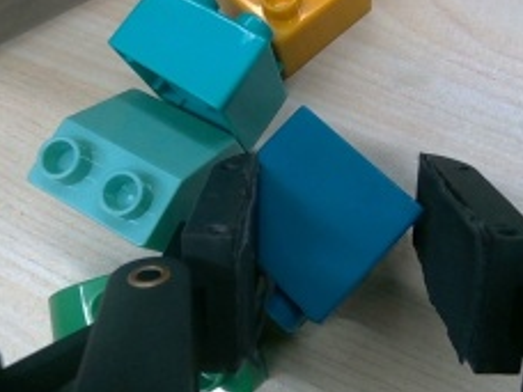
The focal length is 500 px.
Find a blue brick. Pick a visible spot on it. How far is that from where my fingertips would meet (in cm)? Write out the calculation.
Where the fingertips would meet: pixel (336, 189), depth ≈ 11.2 cm
Blue brick: pixel (329, 214), depth ≈ 9.0 cm
Forward = object depth - fingertip depth = 9.0 - 11.2 = -2.2 cm
Right of the fingertips ≈ -0.3 cm
Down from the fingertips ≈ 0.3 cm
Distance = √(forward² + right² + down²) = √((-2.2)² + (-0.3)² + 0.3²) = 2.2 cm
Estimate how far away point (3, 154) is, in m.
0.142
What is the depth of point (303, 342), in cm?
12.0
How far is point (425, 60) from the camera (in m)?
0.135
